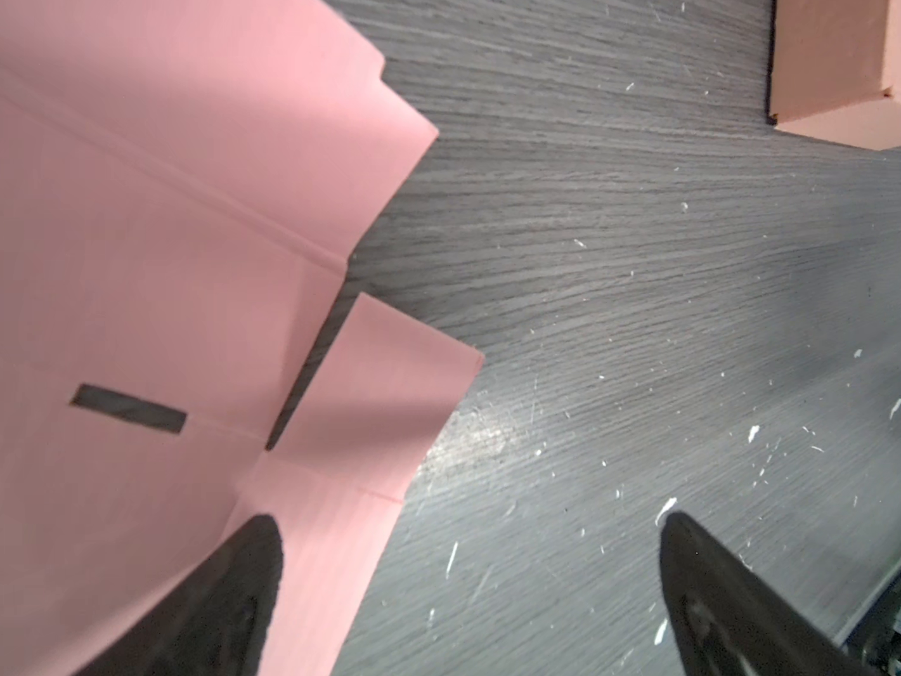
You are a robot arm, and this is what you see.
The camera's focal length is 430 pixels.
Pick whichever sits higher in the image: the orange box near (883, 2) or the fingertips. The orange box near (883, 2)
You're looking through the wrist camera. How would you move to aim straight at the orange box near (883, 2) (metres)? Right by 0.162 m and up by 0.109 m
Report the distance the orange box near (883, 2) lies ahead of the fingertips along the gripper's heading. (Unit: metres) 0.130 m
